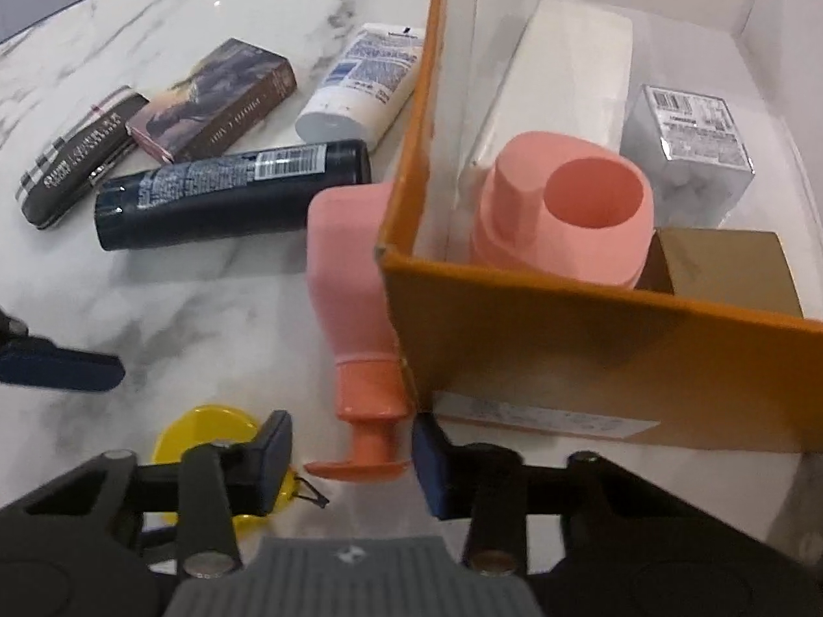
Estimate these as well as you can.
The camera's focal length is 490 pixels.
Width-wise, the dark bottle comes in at 0.037 meters.
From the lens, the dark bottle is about 0.200 meters away.
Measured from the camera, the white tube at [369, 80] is 0.222 meters away.
